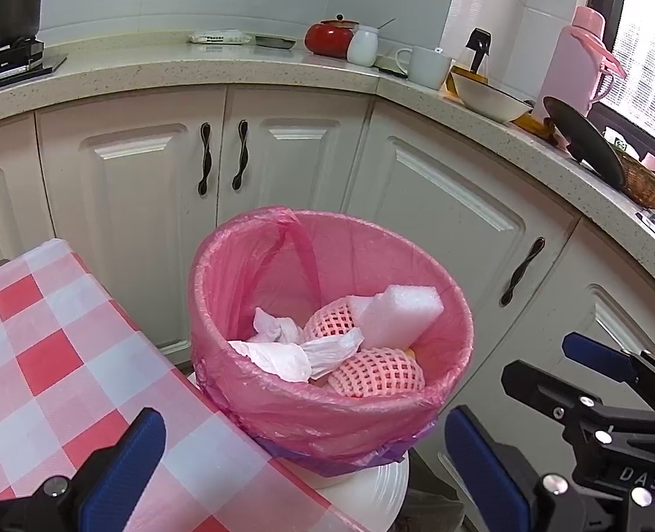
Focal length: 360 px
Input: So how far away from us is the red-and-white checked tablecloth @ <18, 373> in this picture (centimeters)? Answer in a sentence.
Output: The camera sees the red-and-white checked tablecloth @ <18, 373> at a depth of 21.3 cm.
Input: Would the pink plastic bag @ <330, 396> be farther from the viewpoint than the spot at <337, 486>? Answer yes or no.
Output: no
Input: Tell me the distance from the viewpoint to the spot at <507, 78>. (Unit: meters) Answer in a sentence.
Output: The estimated depth of the spot at <507, 78> from the camera is 0.904 m.
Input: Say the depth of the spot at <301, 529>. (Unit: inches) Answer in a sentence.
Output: Looking through the camera, the spot at <301, 529> is about 7.4 in away.
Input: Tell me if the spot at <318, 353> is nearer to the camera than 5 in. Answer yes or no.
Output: no
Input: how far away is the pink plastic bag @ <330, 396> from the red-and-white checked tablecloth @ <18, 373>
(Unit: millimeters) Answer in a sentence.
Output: The direct distance between the red-and-white checked tablecloth @ <18, 373> and the pink plastic bag @ <330, 396> works out to 274 mm.
